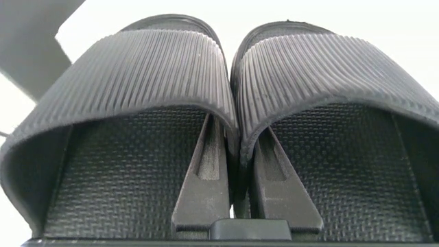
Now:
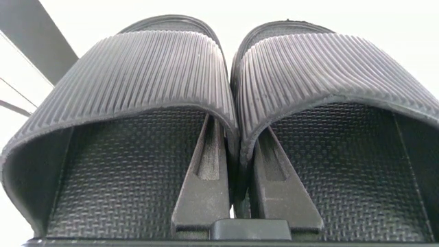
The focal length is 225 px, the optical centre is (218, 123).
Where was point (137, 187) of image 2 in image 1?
moved
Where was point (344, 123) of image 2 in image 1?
moved
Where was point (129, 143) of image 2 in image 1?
moved
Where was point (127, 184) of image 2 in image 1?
moved
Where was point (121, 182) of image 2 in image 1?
moved
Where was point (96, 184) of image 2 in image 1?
moved
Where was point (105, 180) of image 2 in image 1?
moved
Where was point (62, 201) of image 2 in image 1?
moved
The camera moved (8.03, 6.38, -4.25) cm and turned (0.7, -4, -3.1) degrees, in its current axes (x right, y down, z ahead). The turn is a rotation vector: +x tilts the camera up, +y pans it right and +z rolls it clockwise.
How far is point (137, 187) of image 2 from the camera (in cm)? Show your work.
In image 1: it moved, so can't triangulate
Depth by eye ~ 10.0 cm
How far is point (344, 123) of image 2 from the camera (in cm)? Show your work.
In image 1: it moved, so can't triangulate
Depth by eye ~ 11.3 cm
